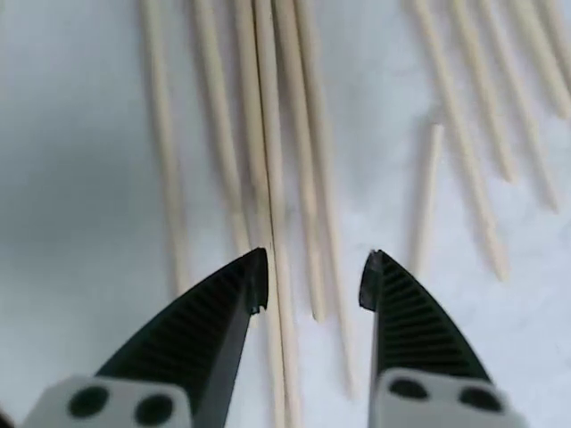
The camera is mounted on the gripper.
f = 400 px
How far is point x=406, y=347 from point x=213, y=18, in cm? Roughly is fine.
11 cm
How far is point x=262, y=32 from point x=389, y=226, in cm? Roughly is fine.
8 cm
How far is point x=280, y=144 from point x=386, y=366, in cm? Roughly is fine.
8 cm
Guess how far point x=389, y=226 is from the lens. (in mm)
152 mm
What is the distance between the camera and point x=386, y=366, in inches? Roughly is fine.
3 in
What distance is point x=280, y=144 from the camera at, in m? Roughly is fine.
0.14 m
